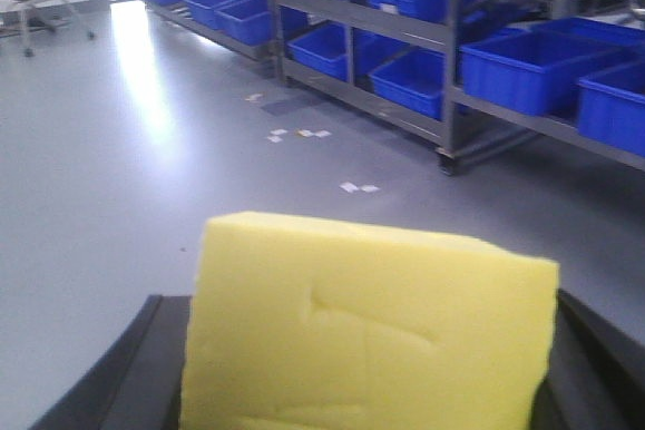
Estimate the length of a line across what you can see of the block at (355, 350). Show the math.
Actual span ~ 5.9 cm
Opposite edges: (188, 335), (547, 369)
Apparent span = sqrt((547 - 188)**2 + (369 - 335)**2) = 361 px
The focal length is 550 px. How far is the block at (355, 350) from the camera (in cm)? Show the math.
Distance = focal length * actual span / apparent span = 550 * 5.9 / 361 = 9.0 cm
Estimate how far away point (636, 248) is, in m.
1.78
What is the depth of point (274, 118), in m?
2.80
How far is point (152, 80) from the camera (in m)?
3.36
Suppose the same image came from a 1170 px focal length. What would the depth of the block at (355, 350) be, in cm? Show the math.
Distance = focal length * actual span / apparent span = 1170 * 5.9 / 361 = 19.1 cm
